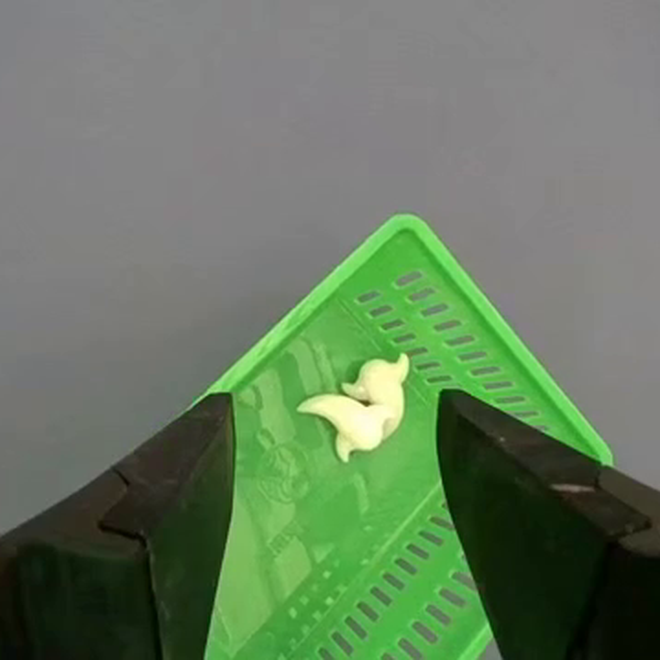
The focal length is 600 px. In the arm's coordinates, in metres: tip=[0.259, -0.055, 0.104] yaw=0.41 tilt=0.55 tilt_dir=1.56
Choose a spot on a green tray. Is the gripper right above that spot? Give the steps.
Green tray: at (347, 585)
Where the gripper would land: (232, 423)
Gap right in the image ≈ 0.043 m
Gap up in the image ≈ -0.059 m
Image right, in the arm's axes = (cos(yaw), sin(yaw)) = (cos(0.41), sin(0.41)) = (0.917, 0.399)
Image up, in the arm's axes = (-sin(yaw), cos(yaw)) = (-0.399, 0.917)
Move = gap right × image right + gap up × image up = 0.043 × (0.917, 0.399) + (-0.059) × (-0.399, 0.917) = (0.063, -0.037) m
New position = tip + move = (0.259, -0.055) + (0.063, -0.037) = (0.322, -0.092) m
Distance to move = √(0.063² + (-0.037)²) = 0.073 m
Lined up (within 0.02 m)? 0.073 ≥ 0.02, so no
